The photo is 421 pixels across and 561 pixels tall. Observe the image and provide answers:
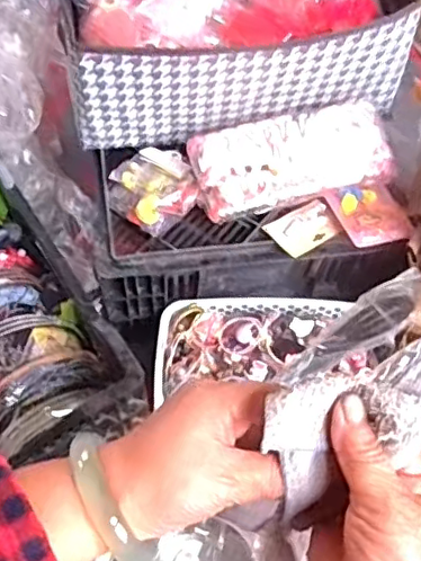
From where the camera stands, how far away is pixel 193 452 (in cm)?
30.2

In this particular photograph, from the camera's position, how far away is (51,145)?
1106mm

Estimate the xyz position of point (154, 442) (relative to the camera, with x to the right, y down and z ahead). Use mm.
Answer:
(-27, 78, 309)

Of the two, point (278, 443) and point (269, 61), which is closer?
point (278, 443)

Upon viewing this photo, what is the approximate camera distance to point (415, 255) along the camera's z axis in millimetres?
732

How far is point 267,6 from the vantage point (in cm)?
76.8

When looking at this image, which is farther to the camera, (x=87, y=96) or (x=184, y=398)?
(x=87, y=96)

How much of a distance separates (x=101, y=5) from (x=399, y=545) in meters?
0.658

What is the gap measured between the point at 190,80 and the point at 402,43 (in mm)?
251

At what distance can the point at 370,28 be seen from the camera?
0.731m

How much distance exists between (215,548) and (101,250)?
0.379 metres

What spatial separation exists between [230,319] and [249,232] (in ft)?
0.374

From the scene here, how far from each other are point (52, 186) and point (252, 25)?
1.369 ft

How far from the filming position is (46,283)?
0.793m

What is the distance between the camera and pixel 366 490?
0.290 metres

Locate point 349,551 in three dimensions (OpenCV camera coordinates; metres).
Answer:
(0.063, 0.124, 0.292)

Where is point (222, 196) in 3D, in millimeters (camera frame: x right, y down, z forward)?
(14, -95, 762)

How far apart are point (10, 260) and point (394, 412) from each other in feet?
1.907

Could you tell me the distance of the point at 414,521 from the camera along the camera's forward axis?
11.26 inches

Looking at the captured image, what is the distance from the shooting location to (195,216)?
2.636 ft
